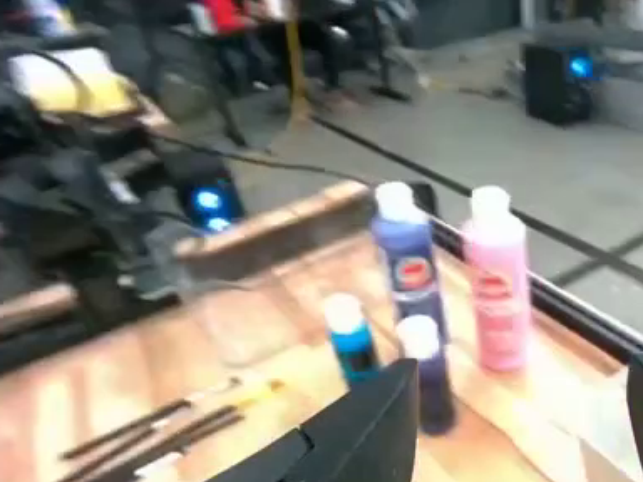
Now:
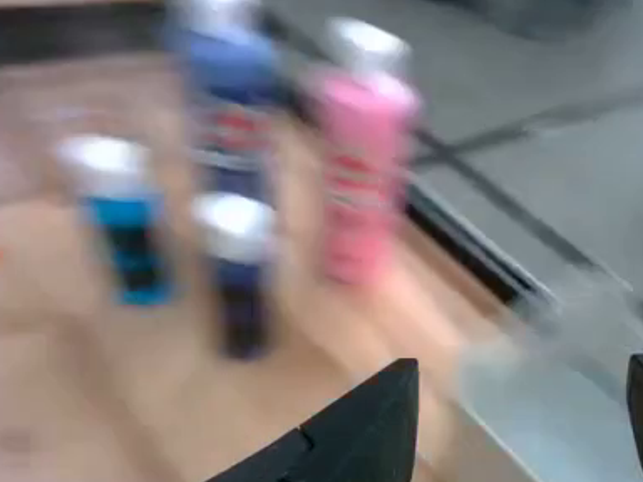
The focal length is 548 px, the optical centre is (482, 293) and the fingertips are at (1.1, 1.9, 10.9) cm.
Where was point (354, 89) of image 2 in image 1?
[483, 232]
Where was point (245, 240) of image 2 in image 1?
[425, 344]
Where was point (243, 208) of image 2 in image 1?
[416, 321]
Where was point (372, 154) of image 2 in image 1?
[505, 273]
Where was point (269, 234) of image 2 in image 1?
[441, 341]
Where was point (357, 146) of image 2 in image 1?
[492, 269]
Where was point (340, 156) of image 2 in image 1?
[482, 279]
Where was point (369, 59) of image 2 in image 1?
[489, 211]
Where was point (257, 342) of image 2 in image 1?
[446, 421]
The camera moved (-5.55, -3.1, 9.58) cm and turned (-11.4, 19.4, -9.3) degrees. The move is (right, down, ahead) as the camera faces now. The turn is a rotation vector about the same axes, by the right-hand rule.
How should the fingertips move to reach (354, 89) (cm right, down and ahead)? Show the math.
In image 1: (483, 232)
Lens distortion: small
With the camera's turn undone = (483, 232) rotated by (11.4, -19.4, 9.3) degrees = (307, 95)
Parallax in x = 307 - 354 = -47 px
Pixels from centre = 307 - 482 = -175 px
Depth = (focal length * move right - pixels from centre * move ahead) / parallax = (548 * (-5.55) - (-175) * 9.58) / (-47) = (-3041.4 - (-1676.5)) / (-47) = -1364.9 / (-47) = 29.0 cm
Right of the camera = (x - centre x) * depth / focal length = (354 - 482) * 29.0 / 548 = -6.8 cm
Down from the camera = (y - centre y) * depth / focal length = (89 - 293) * 29.0 / 548 = -10.8 cm
From the fingertips = (right, down, depth) - fingertips = (-6.8, -10.8, 29.0) - (1.1, 1.9, 10.9) = (-7.9, -12.7, 18.1) cm
Between the fingers? no
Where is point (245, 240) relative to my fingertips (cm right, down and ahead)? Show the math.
In image 1: (425, 344)
Lens distortion: small
With the camera's turn undone = (425, 344) rotated by (11.4, -19.4, 9.3) degrees = (223, 206)
Parallax in y = 206 - 240 = -34 px
Pixels from centre = 206 - 293 = -87 px
Depth = (focal length * move down - pixels from centre * move ahead) / parallax = (548 * (-3.1) - (-87) * 9.58) / (-34) = (-1698.8 - (-833.46)) / (-34) = -865.34 / (-34) = 25.5 cm
Right of the camera = (x - centre x) * depth / focal length = (245 - 482) * 25.5 / 548 = -11.0 cm
Down from the camera = (y - centre y) * depth / focal length = (240 - 293) * 25.5 / 548 = -2.5 cm
From the fingertips = (right, down, depth) - fingertips = (-11.0, -2.5, 25.5) - (1.1, 1.9, 10.9) = (-12.1, -4.4, 14.6) cm
Between the fingers? no
